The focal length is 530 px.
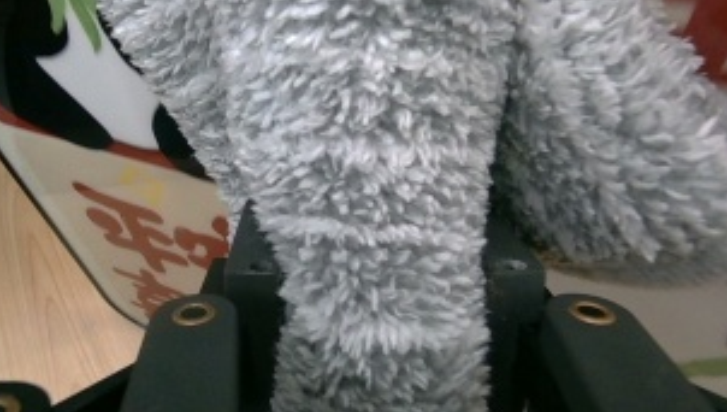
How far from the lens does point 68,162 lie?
0.586ft

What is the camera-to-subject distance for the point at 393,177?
0.070 metres

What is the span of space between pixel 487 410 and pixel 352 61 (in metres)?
0.054

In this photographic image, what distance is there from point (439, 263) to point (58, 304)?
0.312m

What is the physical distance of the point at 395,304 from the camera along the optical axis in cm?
7.1

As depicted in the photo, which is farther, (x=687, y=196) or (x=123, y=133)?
(x=123, y=133)

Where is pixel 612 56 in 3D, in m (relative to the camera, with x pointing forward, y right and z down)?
(0.071, 0.032, -0.020)

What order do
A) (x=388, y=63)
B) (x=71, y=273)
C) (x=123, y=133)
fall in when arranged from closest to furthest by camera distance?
1. (x=388, y=63)
2. (x=123, y=133)
3. (x=71, y=273)

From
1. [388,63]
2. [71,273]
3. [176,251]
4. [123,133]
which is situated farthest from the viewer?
[71,273]

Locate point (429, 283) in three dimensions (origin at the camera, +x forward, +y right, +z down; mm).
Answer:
(72, 9, 10)

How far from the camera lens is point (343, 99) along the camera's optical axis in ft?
0.227

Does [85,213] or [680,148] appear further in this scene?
[85,213]

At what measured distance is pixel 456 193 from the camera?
73mm

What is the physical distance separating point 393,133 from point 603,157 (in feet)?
0.101

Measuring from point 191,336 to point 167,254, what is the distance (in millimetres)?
153

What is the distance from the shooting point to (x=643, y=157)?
76 millimetres

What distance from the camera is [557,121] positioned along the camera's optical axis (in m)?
0.077

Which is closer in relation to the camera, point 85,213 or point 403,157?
point 403,157

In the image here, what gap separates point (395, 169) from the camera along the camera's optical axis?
70 millimetres

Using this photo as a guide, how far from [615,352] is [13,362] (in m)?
0.341

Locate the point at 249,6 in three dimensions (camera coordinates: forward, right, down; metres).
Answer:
(0.070, -0.016, -0.027)

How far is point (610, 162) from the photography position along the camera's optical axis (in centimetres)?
7.7

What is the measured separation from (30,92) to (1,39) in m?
0.020
